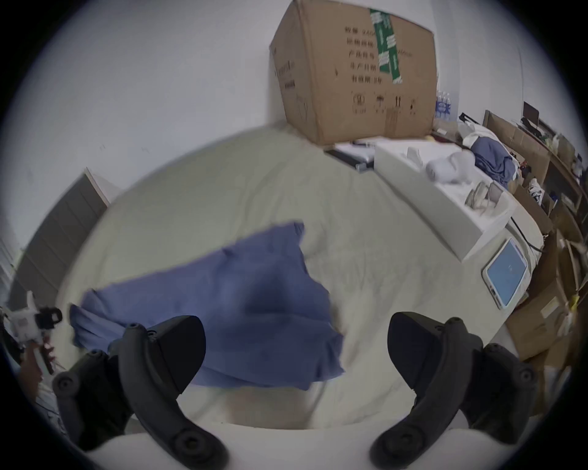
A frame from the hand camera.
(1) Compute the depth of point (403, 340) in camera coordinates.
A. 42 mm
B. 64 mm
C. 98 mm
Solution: B.
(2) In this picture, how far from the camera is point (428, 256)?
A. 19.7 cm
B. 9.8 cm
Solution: A.
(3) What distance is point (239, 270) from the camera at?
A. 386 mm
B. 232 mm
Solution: B.
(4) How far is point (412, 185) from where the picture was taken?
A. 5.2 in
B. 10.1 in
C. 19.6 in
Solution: B.
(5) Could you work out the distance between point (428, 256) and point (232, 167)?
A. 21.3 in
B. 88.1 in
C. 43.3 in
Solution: A.
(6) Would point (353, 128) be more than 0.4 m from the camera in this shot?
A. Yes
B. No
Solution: A.
